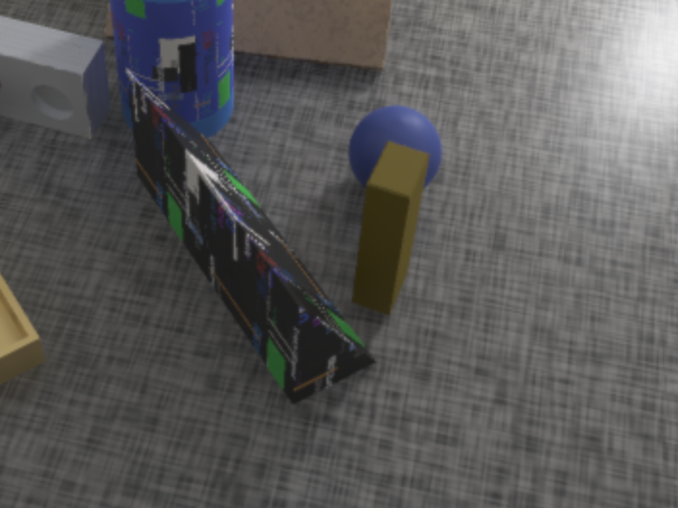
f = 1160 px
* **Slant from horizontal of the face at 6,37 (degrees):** 0
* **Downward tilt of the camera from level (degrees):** 53
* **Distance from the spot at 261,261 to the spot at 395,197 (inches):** 2.2
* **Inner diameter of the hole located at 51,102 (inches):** 0.9
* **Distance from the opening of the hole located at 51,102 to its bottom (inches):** 0.2
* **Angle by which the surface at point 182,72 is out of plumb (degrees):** 0
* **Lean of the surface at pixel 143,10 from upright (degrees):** 0
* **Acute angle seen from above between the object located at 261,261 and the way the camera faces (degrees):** 38
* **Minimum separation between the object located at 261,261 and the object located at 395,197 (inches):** 0.3
